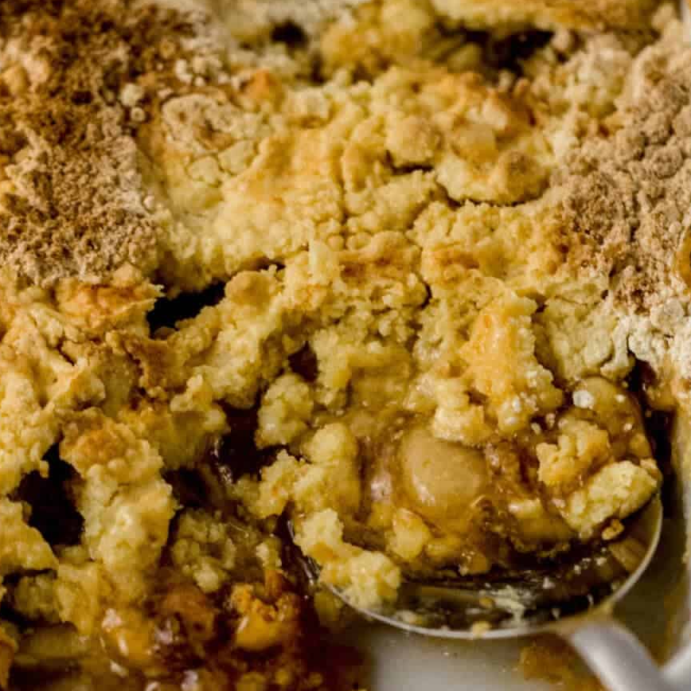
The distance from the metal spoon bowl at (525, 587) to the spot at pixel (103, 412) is 9.7 cm.
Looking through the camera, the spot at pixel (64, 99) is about 61.9 cm away.
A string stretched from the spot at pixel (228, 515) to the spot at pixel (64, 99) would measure 10.3 cm.
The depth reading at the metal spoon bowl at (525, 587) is 57.7 cm.
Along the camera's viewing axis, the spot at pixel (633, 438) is 59.0 cm out.
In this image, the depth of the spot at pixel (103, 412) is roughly 58.2 cm.
